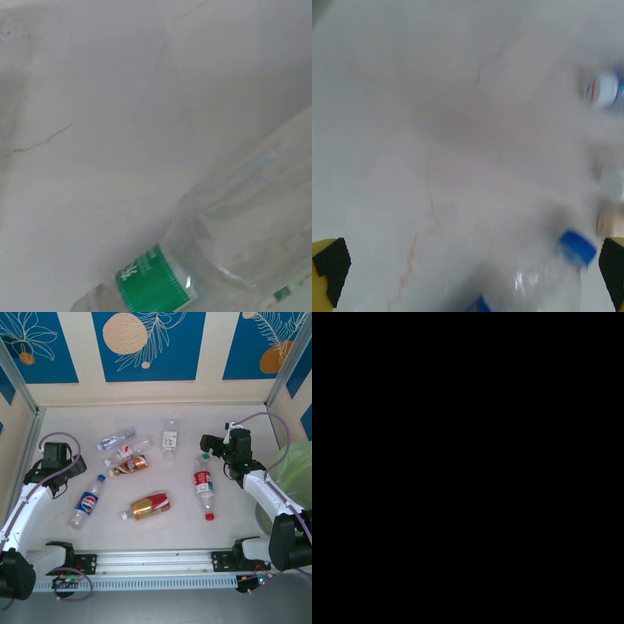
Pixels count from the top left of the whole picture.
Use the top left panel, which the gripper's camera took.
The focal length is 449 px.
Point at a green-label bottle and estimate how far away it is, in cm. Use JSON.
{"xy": [311, 187], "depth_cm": 19.6}
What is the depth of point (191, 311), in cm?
20.1
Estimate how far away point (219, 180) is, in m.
0.225
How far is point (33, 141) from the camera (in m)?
0.323
